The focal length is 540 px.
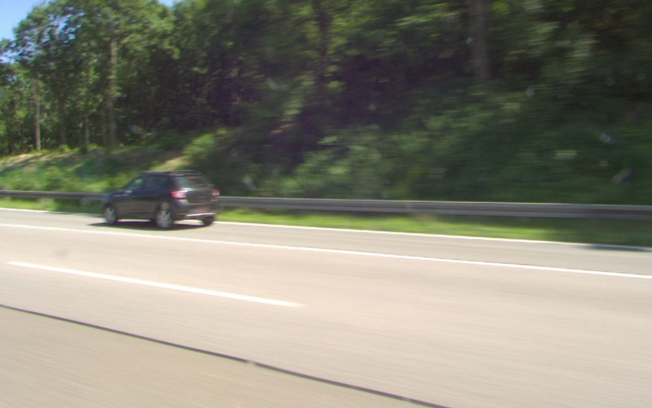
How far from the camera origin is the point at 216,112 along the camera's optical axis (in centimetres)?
6004

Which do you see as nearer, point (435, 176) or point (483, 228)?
point (483, 228)

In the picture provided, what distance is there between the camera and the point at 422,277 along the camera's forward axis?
8100 millimetres

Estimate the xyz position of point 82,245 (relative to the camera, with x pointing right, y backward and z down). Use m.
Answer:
(-5.55, -12.30, 0.90)

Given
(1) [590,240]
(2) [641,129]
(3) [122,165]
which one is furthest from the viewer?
(3) [122,165]

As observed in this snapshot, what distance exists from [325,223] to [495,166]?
6082 millimetres

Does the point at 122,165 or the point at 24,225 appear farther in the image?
the point at 122,165

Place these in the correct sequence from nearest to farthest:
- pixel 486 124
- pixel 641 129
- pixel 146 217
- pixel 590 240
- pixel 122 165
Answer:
pixel 590 240
pixel 146 217
pixel 641 129
pixel 486 124
pixel 122 165

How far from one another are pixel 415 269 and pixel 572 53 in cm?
1662

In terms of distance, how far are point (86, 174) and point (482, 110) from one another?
23951 millimetres

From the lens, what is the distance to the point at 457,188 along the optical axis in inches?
671

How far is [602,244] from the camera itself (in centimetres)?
1152

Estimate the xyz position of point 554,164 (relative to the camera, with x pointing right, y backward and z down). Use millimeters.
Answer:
(7139, -16617, -1180)

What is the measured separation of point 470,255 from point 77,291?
679 centimetres

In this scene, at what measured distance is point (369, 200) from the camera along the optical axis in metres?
18.3

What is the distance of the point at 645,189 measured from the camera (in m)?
14.6

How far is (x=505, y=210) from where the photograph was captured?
13.1m

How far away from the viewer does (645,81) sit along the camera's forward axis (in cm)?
1739

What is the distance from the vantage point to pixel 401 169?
63.5ft

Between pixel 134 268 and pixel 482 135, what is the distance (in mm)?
13944

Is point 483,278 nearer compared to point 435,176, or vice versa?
point 483,278

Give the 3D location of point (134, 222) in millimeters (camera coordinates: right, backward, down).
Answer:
(-5600, -15760, 504)

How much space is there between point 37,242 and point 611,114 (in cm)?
1766
